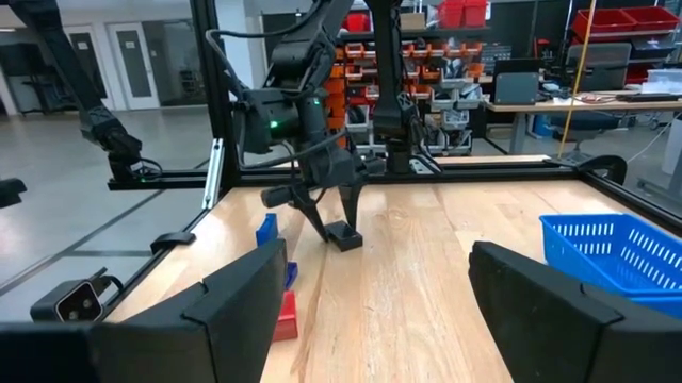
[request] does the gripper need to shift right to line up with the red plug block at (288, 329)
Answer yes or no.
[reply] No.
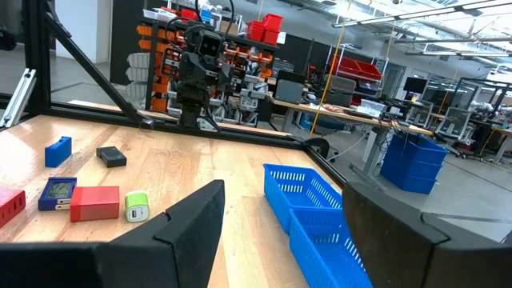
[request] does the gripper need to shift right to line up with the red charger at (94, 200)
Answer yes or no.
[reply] No.
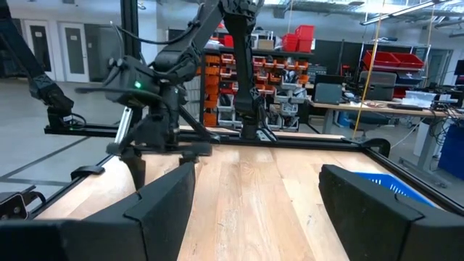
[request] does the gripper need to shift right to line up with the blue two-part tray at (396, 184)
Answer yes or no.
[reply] Yes.
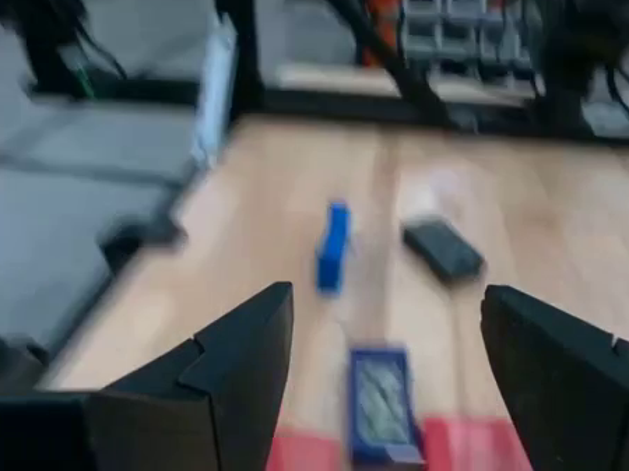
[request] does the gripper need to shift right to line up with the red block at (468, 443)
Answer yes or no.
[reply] Yes.
